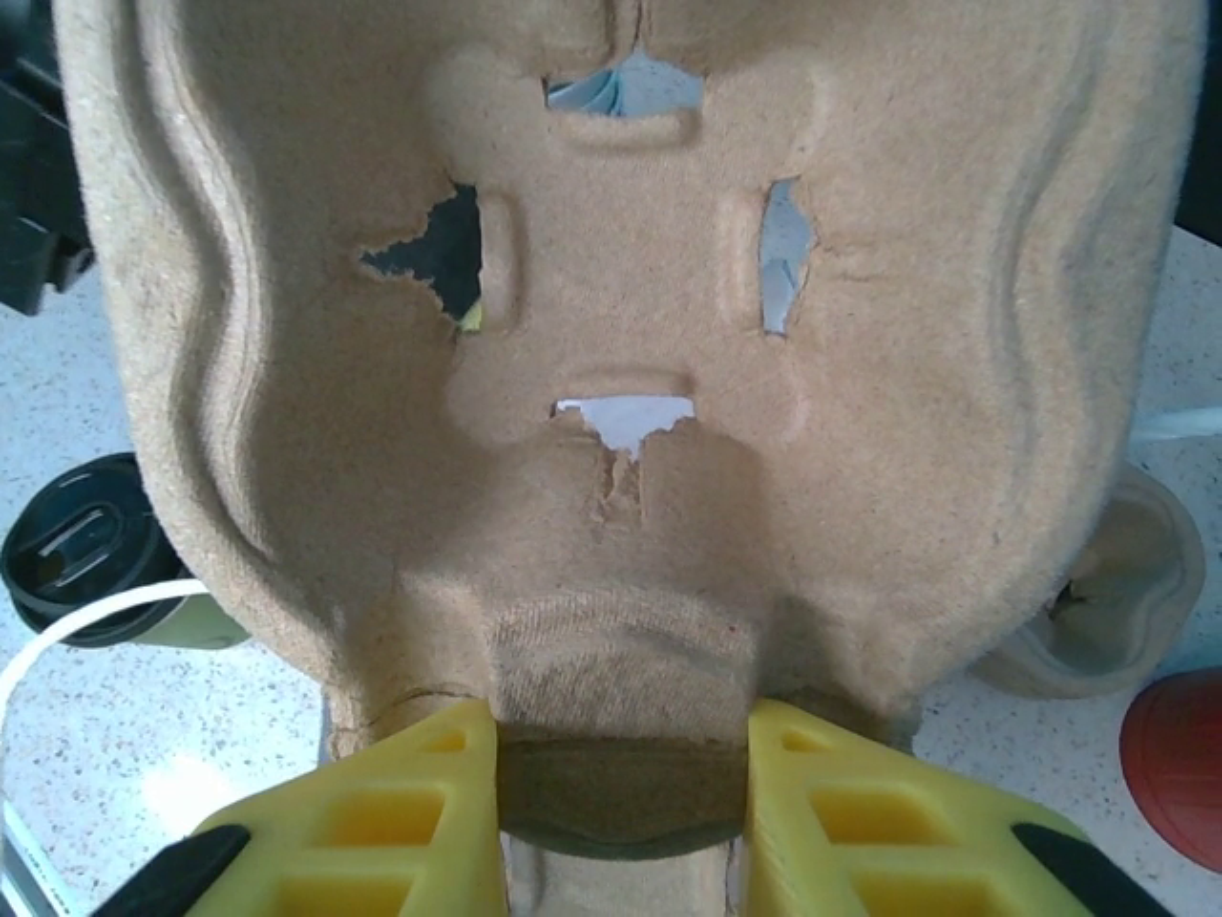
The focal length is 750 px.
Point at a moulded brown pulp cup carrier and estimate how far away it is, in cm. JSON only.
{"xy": [631, 344], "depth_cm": 11.2}
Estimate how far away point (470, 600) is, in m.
0.087
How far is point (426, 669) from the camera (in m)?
0.093
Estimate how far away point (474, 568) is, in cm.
9.1
